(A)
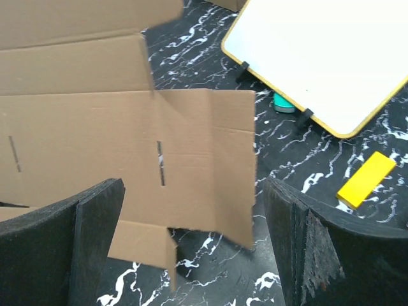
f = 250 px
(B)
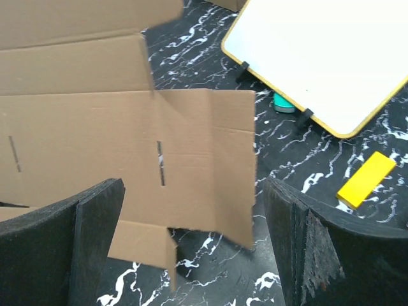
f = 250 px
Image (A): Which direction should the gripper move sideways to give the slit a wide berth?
right
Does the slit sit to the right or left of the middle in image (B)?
left
